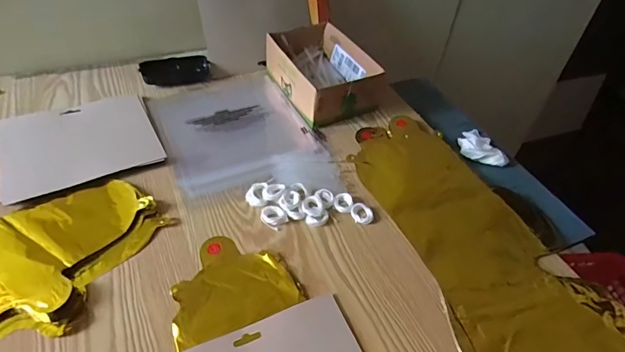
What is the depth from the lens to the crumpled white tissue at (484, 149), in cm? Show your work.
Opposite edges: (461, 133), (508, 163)
Actual size parallel to the image plane ≈ 8.6 cm
Apparent size = √((508 − 461)² + (163 − 133)²) = 56 px
Focal length ≈ 410 px
Depth = focal length × actual size ÷ apparent size = 410 × 8.6 ÷ 56 = 63.0 cm
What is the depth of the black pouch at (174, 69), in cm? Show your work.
Opposite edges: (139, 71), (210, 65)
Actual size parallel to the image plane ≈ 12.6 cm
Apparent size = √((210 − 139)² + (71 − 65)²) = 71 px
Depth = focal length × actual size ÷ apparent size = 410 × 12.6 ÷ 71 = 72.8 cm
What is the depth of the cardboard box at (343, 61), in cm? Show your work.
Opposite edges: (267, 71), (385, 71)
Actual size parallel to the image plane ≈ 19.9 cm
Apparent size = 385 − 267 = 118 px
Depth = focal length × actual size ÷ apparent size = 410 × 19.9 ÷ 118 = 69.1 cm
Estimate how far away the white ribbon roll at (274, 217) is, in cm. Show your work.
Opposite edges: (264, 207), (282, 225)
Actual size parallel to the image plane ≈ 3.1 cm
Apparent size = √((282 − 264)² + (225 − 207)²) = 25 px
Depth = focal length × actual size ÷ apparent size = 410 × 3.1 ÷ 25 = 50.8 cm
